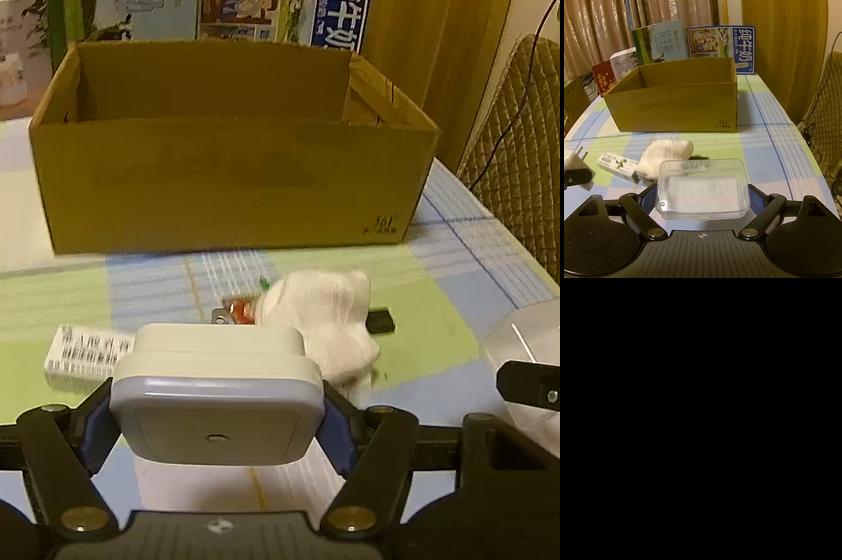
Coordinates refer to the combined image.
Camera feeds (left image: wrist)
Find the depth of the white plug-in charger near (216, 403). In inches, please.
Somewhere near 4.5 inches.
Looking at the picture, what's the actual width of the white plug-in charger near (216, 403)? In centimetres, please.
Looks like 5.7 centimetres.
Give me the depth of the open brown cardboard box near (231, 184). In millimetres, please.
About 356 millimetres.
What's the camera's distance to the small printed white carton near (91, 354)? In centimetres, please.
29.0 centimetres.
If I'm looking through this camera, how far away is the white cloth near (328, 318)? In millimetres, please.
292 millimetres from the camera.
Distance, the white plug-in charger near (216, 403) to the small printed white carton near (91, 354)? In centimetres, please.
Estimated: 19.6 centimetres.
